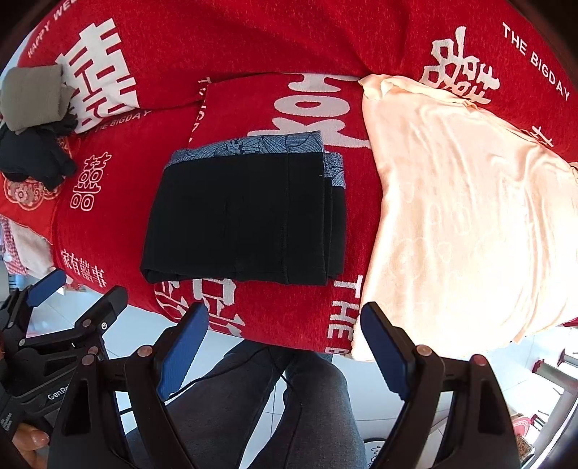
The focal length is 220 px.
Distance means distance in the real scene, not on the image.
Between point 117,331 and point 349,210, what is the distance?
1.397 meters

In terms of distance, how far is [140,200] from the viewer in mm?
410

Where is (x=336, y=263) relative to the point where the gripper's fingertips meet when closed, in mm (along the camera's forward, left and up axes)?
(158, -63, 12)

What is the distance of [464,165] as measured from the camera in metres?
0.304

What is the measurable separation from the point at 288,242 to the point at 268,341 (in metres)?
0.211

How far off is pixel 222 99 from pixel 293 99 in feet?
0.569

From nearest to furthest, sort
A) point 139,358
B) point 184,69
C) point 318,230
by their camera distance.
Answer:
point 139,358 < point 318,230 < point 184,69

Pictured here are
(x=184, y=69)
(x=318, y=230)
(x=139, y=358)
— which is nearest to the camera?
(x=139, y=358)

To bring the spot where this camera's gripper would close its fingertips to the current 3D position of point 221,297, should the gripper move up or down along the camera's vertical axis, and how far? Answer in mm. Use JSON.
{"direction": "down", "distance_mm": 55}

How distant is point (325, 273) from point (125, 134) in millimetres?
653

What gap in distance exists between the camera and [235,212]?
290 mm

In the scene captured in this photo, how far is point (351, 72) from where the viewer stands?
0.353 m

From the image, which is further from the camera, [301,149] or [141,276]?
[141,276]

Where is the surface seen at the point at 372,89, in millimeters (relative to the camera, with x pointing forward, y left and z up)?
(352, -175, 321)

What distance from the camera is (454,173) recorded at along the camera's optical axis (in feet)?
1.009

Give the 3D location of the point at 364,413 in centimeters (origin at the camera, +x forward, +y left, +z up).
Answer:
(85.2, -39.7, -87.2)

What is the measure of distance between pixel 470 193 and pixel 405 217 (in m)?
0.159

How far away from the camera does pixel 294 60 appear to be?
0.338 meters

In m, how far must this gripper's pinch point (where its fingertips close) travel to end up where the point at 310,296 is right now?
0.210

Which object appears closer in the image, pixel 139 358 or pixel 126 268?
pixel 139 358

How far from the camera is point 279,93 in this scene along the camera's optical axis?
0.395m

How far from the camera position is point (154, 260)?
306mm

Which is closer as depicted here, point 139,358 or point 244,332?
point 139,358

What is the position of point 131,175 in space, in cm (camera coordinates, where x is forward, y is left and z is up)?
(42.2, 37.9, 16.8)

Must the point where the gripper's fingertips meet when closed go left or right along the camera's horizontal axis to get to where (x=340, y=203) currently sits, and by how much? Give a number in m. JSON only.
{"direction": "right", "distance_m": 0.070}

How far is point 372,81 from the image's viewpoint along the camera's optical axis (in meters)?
0.342

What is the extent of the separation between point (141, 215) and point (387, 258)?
1.578ft
